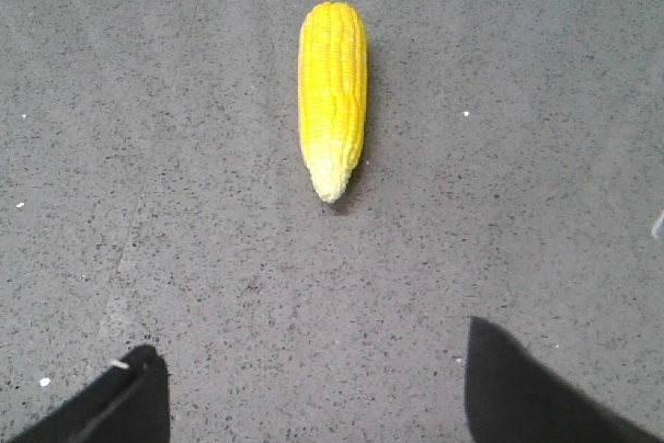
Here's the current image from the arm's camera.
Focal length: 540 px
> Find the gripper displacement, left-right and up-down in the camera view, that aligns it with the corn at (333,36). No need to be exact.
right: 12 mm / up: 66 mm
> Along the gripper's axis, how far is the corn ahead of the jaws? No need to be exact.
around 313 mm
